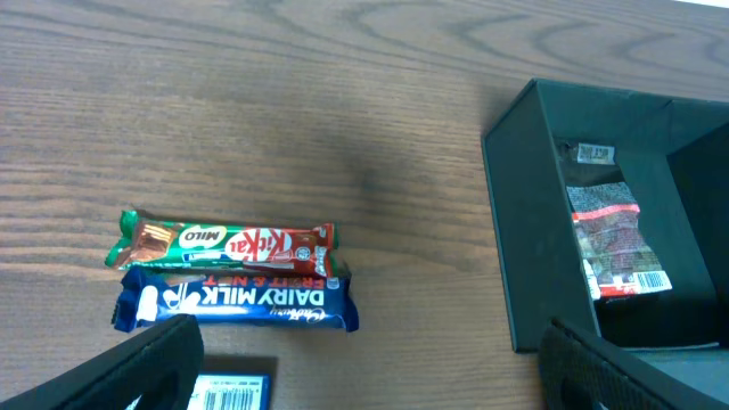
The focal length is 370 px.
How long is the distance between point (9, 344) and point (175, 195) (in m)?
0.120

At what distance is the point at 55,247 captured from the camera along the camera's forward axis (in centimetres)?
23.0

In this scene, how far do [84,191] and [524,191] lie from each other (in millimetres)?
302

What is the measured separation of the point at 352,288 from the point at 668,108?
283 mm

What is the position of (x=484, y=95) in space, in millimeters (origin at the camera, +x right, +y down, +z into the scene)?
(112, -105, 353)

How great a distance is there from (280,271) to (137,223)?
0.094 m

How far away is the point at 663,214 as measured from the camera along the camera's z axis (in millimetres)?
334

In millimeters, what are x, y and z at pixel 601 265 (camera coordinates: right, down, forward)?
(170, 44, 267)

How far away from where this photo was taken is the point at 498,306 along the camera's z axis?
0.274 metres

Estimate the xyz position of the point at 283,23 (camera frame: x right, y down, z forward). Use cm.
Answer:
(-7.8, -16.7, 33.8)

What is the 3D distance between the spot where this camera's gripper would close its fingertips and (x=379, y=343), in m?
0.163

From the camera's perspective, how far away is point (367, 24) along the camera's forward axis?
35.9cm

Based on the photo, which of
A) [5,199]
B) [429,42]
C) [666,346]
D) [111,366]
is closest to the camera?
[111,366]

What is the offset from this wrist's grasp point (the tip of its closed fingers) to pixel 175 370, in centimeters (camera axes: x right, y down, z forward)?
(-4.3, 0.5, -1.0)

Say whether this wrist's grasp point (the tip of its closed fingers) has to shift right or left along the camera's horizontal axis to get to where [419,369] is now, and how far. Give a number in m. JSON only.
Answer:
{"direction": "right", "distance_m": 0.036}

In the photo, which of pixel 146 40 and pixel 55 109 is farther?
pixel 146 40

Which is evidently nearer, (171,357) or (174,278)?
(171,357)

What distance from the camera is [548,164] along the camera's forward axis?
0.240 m

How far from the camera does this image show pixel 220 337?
229mm

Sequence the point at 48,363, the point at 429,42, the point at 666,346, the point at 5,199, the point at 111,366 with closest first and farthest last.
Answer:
the point at 111,366, the point at 48,363, the point at 5,199, the point at 666,346, the point at 429,42

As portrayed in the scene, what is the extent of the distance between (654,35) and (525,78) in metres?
0.219

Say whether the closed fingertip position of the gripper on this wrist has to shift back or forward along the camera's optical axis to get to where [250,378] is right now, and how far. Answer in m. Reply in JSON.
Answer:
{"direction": "forward", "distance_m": 0.110}

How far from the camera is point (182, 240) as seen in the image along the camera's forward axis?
0.227 m

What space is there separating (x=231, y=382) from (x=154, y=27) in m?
0.289

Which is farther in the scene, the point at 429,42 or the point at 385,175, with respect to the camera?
the point at 429,42

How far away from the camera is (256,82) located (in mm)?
307

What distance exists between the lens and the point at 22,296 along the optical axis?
217 millimetres
